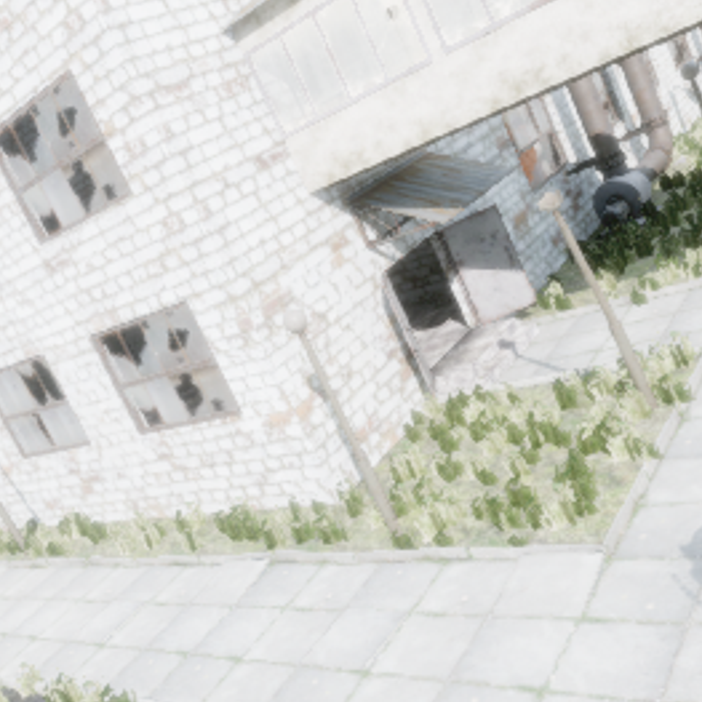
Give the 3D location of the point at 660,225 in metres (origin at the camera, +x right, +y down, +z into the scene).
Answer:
(6.69, -2.84, 20.51)

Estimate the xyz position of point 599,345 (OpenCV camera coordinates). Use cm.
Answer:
(409, -11, 1555)

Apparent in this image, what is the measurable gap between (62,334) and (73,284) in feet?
4.35

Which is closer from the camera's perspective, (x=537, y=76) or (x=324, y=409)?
(x=537, y=76)

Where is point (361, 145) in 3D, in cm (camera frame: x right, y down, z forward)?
(7, -328, 1372)

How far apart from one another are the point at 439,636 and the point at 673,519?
2807 mm

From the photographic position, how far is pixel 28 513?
1945cm

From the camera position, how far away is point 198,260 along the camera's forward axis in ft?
42.4

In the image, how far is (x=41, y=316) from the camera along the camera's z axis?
1570cm

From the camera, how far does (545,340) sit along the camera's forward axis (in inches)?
668

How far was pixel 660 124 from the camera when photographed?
995 inches

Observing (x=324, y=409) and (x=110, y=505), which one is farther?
(x=110, y=505)

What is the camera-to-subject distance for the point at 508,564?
10.2m

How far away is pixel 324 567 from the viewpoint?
11929mm

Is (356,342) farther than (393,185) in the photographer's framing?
No

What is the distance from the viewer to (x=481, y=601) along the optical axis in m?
9.73

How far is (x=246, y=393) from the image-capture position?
1371 centimetres

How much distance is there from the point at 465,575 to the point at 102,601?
22.0 ft

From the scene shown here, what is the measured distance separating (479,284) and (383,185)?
322cm

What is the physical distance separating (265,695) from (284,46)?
9.60 meters

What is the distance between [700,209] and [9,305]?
14344mm

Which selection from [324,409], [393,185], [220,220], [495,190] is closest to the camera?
[220,220]

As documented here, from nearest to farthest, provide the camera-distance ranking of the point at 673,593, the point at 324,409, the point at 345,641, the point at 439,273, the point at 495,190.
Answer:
1. the point at 673,593
2. the point at 345,641
3. the point at 324,409
4. the point at 495,190
5. the point at 439,273
